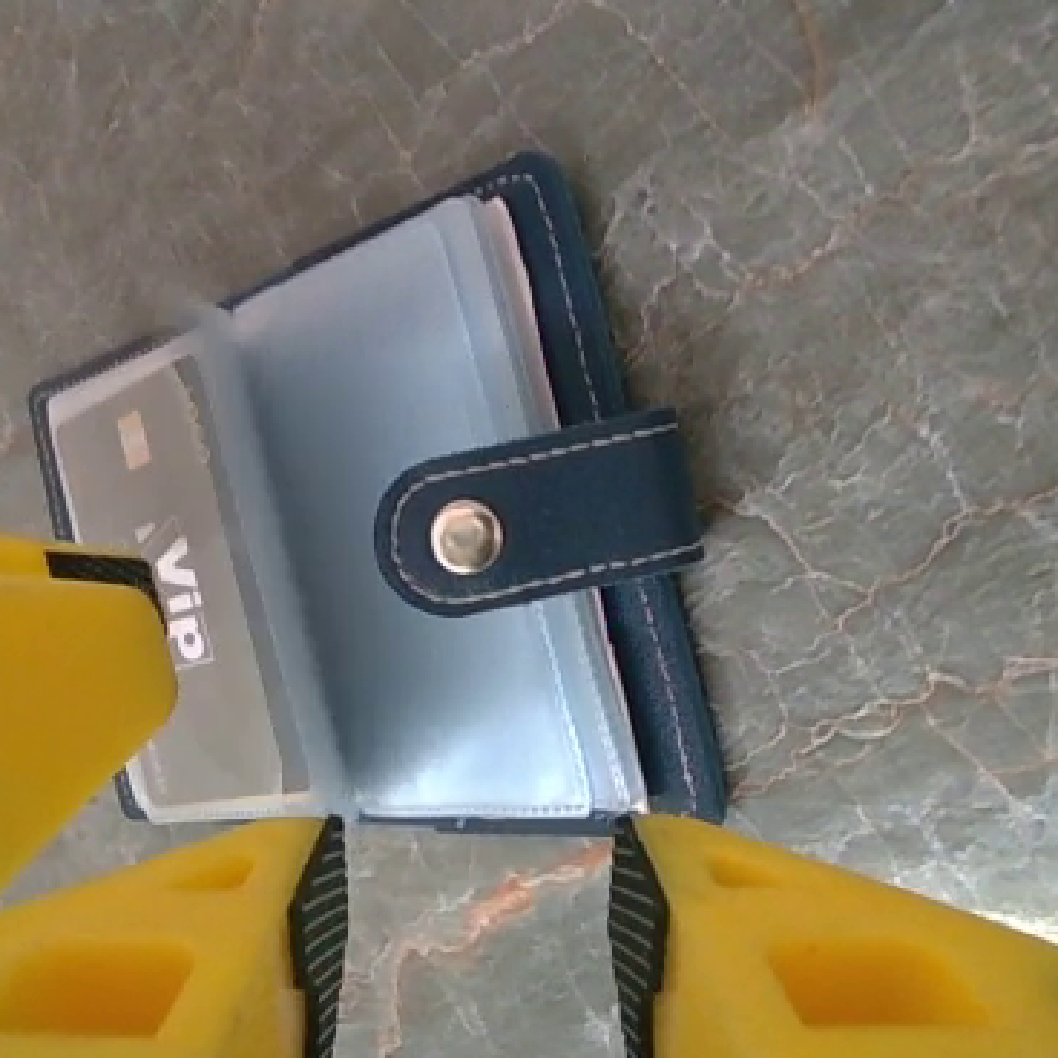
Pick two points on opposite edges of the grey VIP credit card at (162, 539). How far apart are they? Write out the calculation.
Real span ≈ 9.2 cm
Opposite edges: (120, 365), (226, 804)
Span in pixels = √((226 − 120)² + (804 − 365)²) = 452 px
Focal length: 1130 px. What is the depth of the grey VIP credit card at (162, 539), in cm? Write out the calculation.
Distance from the camera = focal length × real span / span in pixels = 1130 × 9.2 / 452 = 23.0 cm
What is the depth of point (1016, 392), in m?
0.134
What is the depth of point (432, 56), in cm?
18.4
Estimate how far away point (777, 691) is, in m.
0.159
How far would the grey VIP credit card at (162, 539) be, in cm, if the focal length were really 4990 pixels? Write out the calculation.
Distance from the camera = focal length × real span / span in pixels = 4990 × 9.2 / 452 = 101.6 cm
